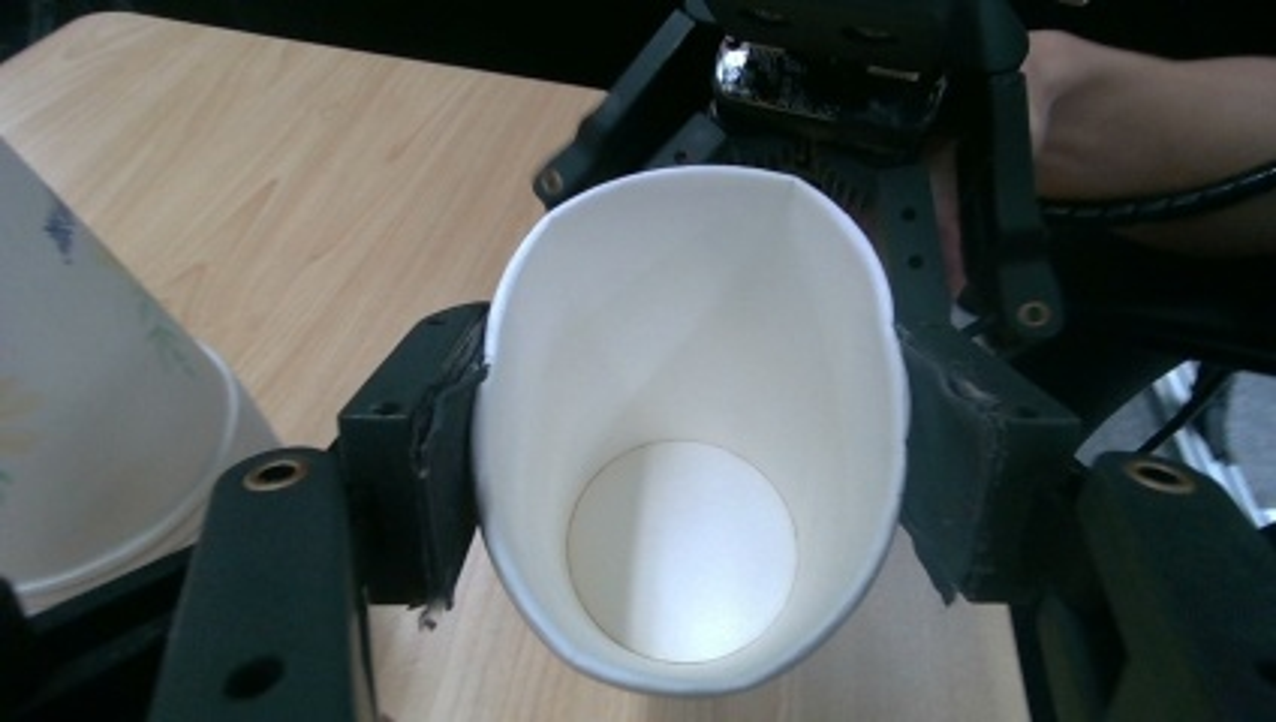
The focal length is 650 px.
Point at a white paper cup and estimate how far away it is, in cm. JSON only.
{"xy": [693, 413], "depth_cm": 14.3}
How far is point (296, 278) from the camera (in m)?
0.33
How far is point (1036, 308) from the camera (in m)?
0.12
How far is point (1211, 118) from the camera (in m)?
0.23
